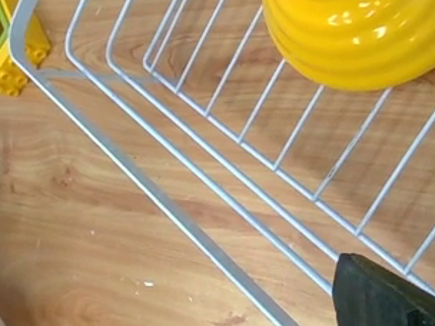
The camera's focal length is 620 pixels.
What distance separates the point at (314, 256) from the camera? Approximately 34.6 cm.
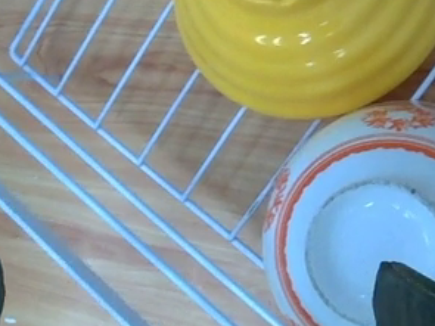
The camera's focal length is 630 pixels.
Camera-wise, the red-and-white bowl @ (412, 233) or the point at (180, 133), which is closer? It's the red-and-white bowl @ (412, 233).
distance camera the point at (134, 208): 33.2 cm.
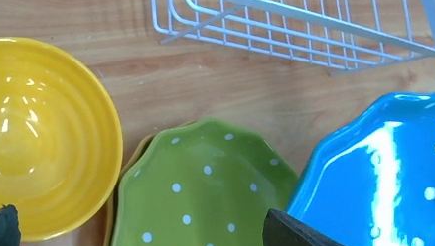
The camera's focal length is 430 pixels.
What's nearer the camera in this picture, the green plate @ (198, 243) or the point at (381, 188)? I'd say the point at (381, 188).
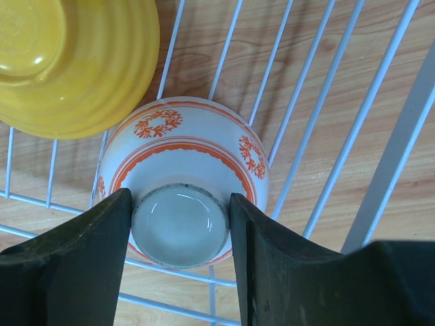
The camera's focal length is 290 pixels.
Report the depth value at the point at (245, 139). Close to 16.4 cm.
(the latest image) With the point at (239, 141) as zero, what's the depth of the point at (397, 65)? About 5.1 cm further away.
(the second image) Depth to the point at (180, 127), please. It's roughly 32.6 cm from the lens.
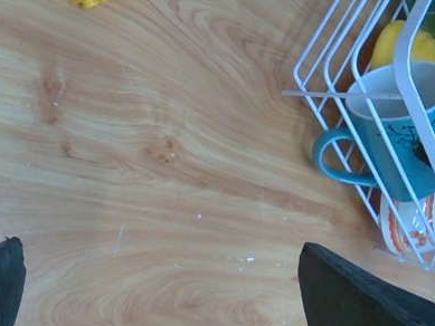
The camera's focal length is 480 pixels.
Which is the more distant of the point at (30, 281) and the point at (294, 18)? The point at (294, 18), by depth.
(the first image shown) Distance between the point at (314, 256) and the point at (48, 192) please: Approximately 25.1 cm.
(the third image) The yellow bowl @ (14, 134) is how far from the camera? 26.5 cm, roughly.
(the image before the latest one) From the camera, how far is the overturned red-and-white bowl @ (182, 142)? Its depth is about 14.7 cm.
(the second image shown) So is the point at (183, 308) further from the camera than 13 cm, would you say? Yes
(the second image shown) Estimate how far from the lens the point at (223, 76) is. The point at (223, 76) sits about 27.2 cm away.
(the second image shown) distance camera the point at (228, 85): The camera is 27.4 cm from the point at (228, 85).
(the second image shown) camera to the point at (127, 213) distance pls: Roughly 33.4 cm.
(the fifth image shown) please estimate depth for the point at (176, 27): It's about 33.1 cm away.
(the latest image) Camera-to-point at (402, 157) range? The depth is 41.5 cm.
